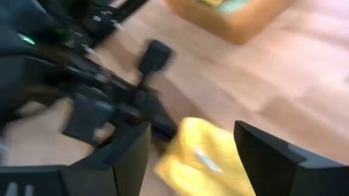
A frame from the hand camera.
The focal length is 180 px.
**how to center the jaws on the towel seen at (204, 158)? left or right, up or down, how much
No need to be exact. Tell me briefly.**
About 15 millimeters to the right and 61 millimeters down.

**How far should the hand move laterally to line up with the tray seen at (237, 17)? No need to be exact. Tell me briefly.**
Maybe 72 millimeters to the right.

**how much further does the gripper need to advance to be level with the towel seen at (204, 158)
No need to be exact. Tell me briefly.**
Roughly 48 millimeters ahead of the tips.

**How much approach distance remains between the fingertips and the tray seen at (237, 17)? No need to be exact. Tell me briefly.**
Something like 179 millimeters.

